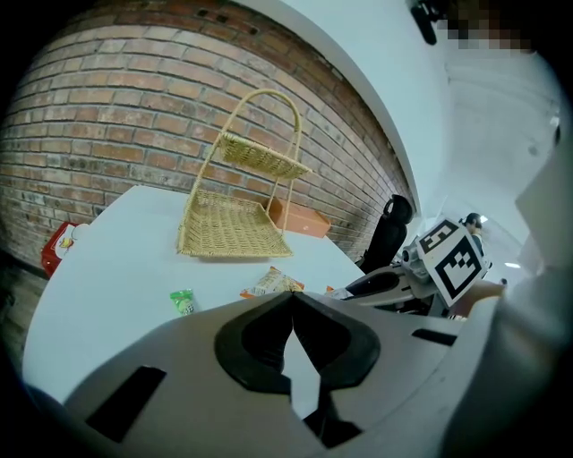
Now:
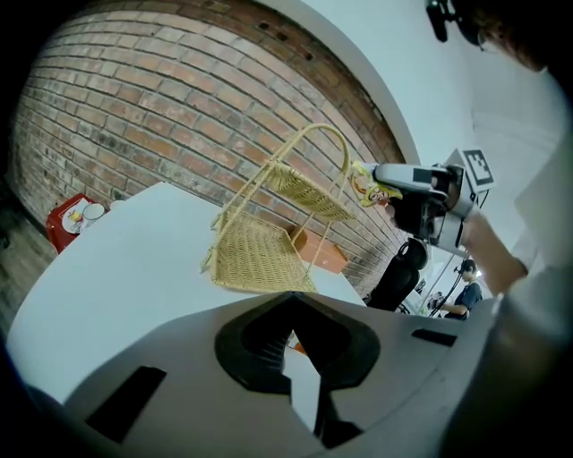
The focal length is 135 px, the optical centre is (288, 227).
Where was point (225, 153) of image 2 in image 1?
[186, 142]
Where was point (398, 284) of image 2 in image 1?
[388, 240]
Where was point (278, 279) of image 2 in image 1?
[253, 247]
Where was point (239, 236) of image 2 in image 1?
[212, 216]
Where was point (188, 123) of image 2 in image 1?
[147, 124]
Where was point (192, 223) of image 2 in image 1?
[167, 213]
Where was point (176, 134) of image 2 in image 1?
[138, 137]
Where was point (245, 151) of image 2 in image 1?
[205, 135]
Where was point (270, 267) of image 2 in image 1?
[245, 238]
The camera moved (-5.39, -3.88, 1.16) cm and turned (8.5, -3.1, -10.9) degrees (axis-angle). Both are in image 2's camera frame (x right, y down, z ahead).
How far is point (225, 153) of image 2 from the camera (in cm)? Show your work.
Match in image 1: (186, 142)
Lens distortion: too large to triangulate
Depth ≈ 37.2 cm
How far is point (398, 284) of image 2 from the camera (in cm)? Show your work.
Match in image 1: (388, 240)
Lens distortion: too large to triangulate
Depth ≈ 67.1 cm
